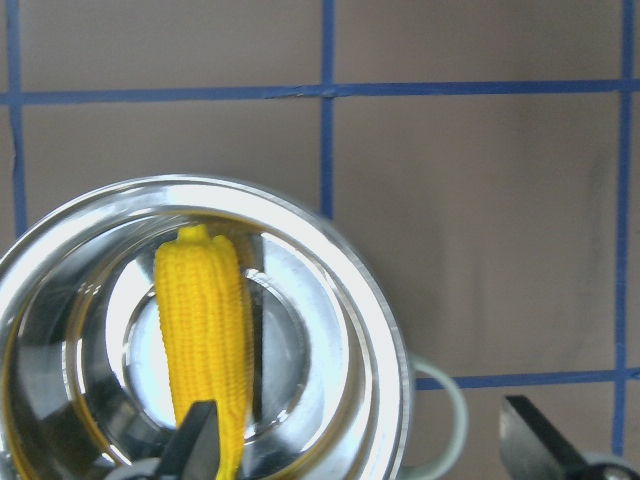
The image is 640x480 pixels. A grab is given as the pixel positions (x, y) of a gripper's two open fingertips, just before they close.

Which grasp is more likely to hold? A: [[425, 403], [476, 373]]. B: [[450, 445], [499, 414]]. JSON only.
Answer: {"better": "A", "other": "misses"}

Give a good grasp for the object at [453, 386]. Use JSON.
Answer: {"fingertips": [[434, 399], [466, 377]]}

